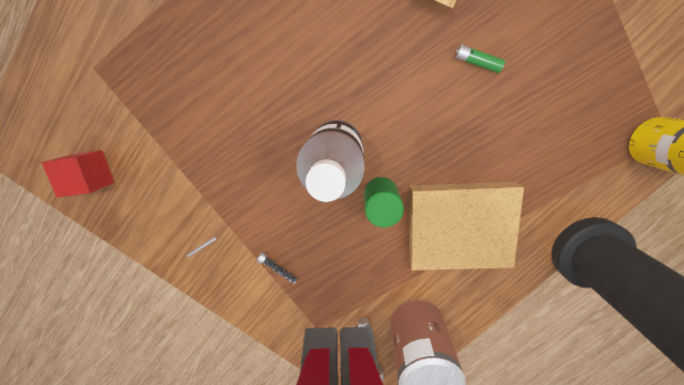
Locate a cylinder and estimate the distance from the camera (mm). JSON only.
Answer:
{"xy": [383, 202], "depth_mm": 356}

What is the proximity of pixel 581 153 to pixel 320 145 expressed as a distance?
0.317 m

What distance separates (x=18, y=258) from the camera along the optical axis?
149.2 centimetres

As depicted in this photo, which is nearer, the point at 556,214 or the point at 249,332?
the point at 556,214

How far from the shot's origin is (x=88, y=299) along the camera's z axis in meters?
1.548

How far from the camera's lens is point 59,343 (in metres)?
1.640

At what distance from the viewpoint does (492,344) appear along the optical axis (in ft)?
5.018

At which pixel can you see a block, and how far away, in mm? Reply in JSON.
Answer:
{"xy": [78, 173], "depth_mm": 381}

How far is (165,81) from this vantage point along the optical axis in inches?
15.13

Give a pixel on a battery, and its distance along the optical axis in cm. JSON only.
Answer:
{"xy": [479, 59], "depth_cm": 34.9}

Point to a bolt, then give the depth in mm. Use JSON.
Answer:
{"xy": [276, 267], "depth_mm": 443}

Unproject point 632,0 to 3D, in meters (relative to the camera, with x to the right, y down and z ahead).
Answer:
(0.295, -0.195, 0.340)

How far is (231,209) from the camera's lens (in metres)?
0.431

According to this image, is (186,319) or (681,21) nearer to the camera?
(681,21)

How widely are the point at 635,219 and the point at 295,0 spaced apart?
156.3cm

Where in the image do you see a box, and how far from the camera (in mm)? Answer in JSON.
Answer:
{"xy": [464, 226], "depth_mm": 399}

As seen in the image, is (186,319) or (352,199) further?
(186,319)

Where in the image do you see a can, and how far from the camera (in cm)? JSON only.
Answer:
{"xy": [423, 347], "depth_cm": 38.0}

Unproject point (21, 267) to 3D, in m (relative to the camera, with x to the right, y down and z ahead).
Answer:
(-1.439, 0.339, 1.507)

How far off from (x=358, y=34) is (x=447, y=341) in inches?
14.32

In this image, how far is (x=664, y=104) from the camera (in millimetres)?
370

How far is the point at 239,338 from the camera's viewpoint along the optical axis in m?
1.581

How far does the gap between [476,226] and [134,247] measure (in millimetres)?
449
